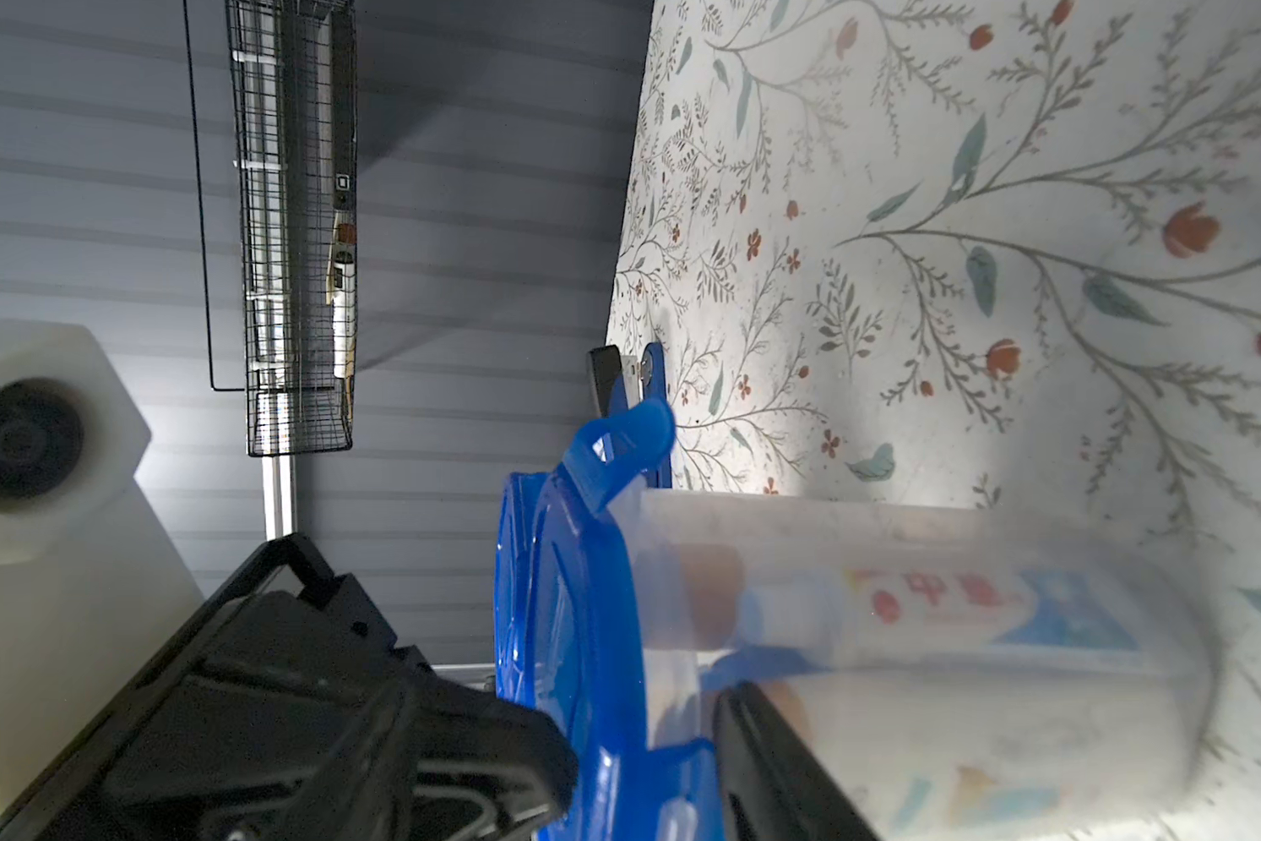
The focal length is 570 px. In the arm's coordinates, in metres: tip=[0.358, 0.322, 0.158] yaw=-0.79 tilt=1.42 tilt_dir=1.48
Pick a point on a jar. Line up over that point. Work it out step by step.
Jar: at (929, 681)
Going straight down, the gripper lands at: (981, 707)
Error right in the image ≈ -0.002 m
Error up in the image ≈ 0.005 m
Image right, in the arm's axes = (cos(yaw), sin(yaw)) = (cos(-0.79), sin(-0.79)) = (0.704, -0.710)
Image up, in the arm's axes = (-sin(yaw), cos(yaw)) = (0.710, 0.704)
Move = error right × image right + error up × image up = -0.002 × (0.704, -0.710) + 0.005 × (0.710, 0.704) = (0.002, 0.005) m
Target = tip + move = (0.358, 0.322) + (0.002, 0.005) = (0.360, 0.327) m
Distance to move = √(0.002² + 0.005²) = 0.005 m
Lined up already (within 0.02 m)? 0.005 < 0.02, so yes
